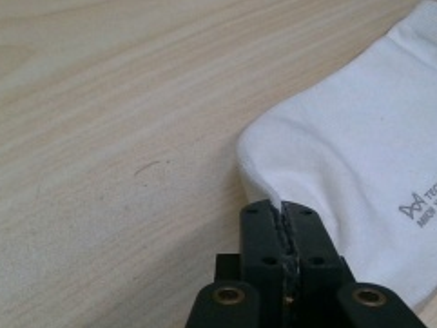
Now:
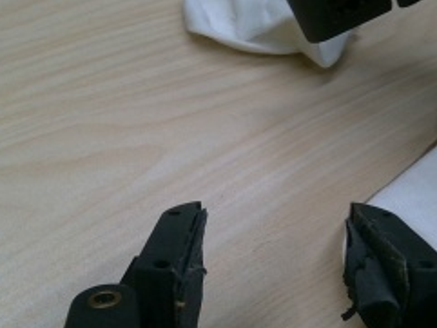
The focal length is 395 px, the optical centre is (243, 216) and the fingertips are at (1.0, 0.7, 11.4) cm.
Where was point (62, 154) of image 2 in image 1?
out of view
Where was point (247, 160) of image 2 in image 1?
[141, 66]
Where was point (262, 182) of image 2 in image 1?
[156, 92]
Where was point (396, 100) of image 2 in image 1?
[339, 1]
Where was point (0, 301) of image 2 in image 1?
out of view
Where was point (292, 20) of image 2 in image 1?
out of view
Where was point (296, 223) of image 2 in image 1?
[194, 141]
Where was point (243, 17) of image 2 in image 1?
out of view
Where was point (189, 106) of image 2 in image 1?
out of view
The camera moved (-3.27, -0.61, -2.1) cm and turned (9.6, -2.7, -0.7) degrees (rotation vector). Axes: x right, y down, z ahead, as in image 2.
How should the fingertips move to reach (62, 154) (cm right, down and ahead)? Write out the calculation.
Same point in image 1: out of view, so can't triangulate
Depth: about 15.6 cm
Right of the camera = (x - centre x) * depth / focal length = (62 - 243) * 15.6 / 395 = -7.1 cm
Down from the camera = (y - centre y) * depth / focal length = (154 - 216) * 15.6 / 395 = -2.4 cm
From the fingertips = (right, down, depth) - fingertips = (-7.1, -2.4, 15.6) - (1.0, 0.7, 11.4) = (-8.1, -3.1, 4.2) cm
Between the fingers? no
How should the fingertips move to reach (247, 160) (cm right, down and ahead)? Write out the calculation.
Same point in image 1: (141, 66)
Lens distortion: small
With the camera's turn undone = (141, 66) rotated by (-9.6, 2.7, 0.7) degrees = (166, 138)
Shift in x = 166 - 247 = -81 px
Pixels from centre = 166 - 243 = -77 px
Depth = (focal length * move right - pixels from centre * move ahead) / shift = (395 * (-3.27) - (-77) * (-2.1)) / (-81) = (-1291.65 - 161.7) / (-81) = -1453.35 / (-81) = 17.9 cm
Right of the camera = (x - centre x) * depth / focal length = (247 - 243) * 17.9 / 395 = 0.2 cm
Down from the camera = (y - centre y) * depth / focal length = (160 - 216) * 17.9 / 395 = -2.5 cm
From the fingertips = (right, down, depth) - fingertips = (0.2, -2.5, 17.9) - (1.0, 0.7, 11.4) = (-0.8, -3.2, 6.5) cm
Between the fingers? no
